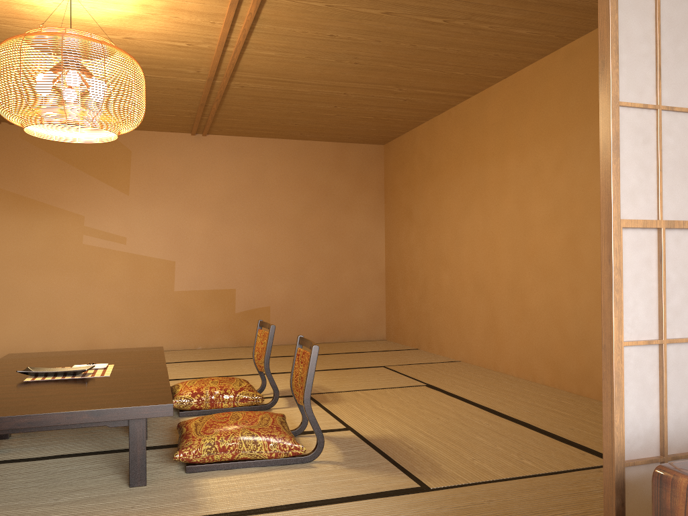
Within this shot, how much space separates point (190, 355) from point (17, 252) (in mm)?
2134

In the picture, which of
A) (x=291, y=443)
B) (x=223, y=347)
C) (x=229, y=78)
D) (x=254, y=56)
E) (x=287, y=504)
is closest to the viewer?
(x=287, y=504)

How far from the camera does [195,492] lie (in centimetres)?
241

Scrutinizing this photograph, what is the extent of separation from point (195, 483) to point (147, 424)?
1.12m

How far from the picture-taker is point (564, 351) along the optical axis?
4.34 meters

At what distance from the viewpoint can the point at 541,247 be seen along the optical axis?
4.59 metres

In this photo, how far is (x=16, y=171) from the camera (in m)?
6.34

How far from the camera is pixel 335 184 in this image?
24.4 feet

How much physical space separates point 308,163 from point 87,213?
260 cm

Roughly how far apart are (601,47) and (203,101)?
4.63 m

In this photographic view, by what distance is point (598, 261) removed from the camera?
4.00 m

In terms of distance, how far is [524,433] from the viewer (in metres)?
3.23

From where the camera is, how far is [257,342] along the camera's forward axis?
13.8 feet

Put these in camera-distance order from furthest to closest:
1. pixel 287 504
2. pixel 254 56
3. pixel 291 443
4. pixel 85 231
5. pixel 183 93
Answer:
pixel 85 231 → pixel 183 93 → pixel 254 56 → pixel 291 443 → pixel 287 504

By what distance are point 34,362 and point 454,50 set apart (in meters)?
3.53

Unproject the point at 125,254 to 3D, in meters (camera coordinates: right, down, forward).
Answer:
(-2.44, -0.17, 6.68)

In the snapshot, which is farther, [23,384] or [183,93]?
[183,93]

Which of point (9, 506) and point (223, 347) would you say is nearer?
point (9, 506)

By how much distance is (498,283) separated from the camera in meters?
5.15

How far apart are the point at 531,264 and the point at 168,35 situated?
10.4ft

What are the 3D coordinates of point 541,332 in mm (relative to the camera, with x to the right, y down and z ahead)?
(1522, 481, 4598)

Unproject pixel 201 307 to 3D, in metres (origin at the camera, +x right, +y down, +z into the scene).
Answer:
(-1.66, 0.44, 6.93)

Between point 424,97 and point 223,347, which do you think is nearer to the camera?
point 424,97
